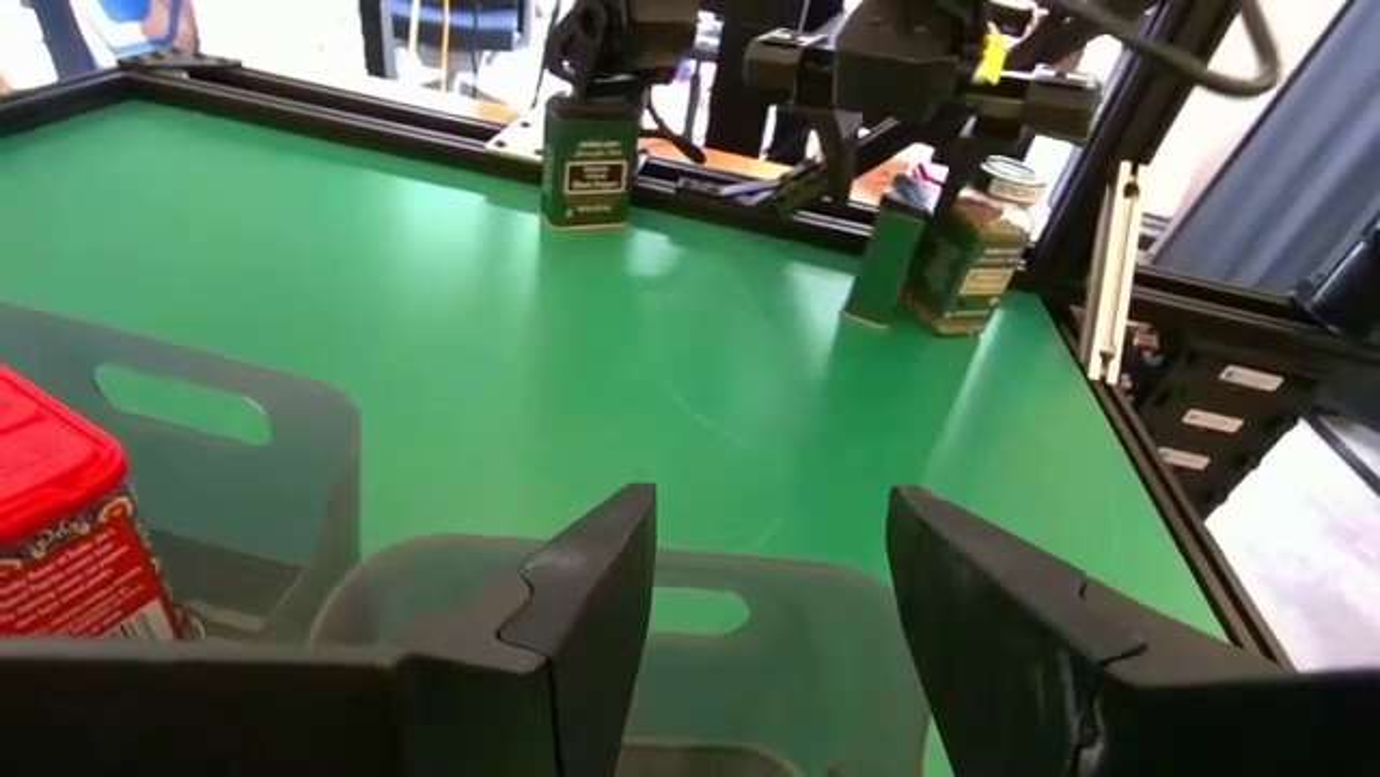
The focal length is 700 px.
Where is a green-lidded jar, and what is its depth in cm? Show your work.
Position in the image: (975, 240)
Opposite edges: (931, 328), (1015, 160)
Size in pixels = √((1015 − 931)² + (328 − 160)²) = 188 px
True size ≈ 10.9 cm
Distance = focal length × true size / size in pixels = 700 × 10.9 / 188 = 40.6 cm
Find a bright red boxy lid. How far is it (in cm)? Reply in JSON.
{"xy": [65, 467], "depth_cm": 15.6}
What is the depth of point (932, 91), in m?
0.303
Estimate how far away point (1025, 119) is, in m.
0.338
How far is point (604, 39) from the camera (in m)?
0.443
